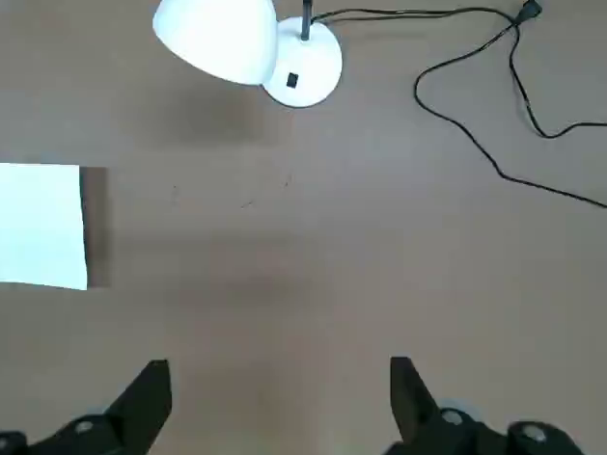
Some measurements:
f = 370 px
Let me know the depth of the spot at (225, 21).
about 306mm
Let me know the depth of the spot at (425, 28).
about 602mm
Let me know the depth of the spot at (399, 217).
about 636mm
